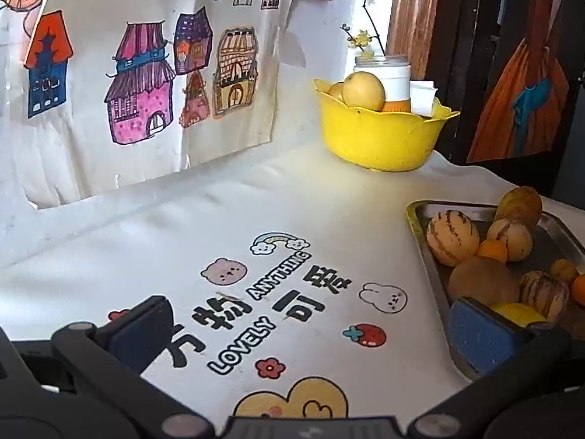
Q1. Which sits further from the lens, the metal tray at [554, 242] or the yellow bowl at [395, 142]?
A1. yellow bowl

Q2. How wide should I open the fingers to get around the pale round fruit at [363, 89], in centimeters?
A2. 5.7

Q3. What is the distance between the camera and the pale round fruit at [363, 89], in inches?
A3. 21.1

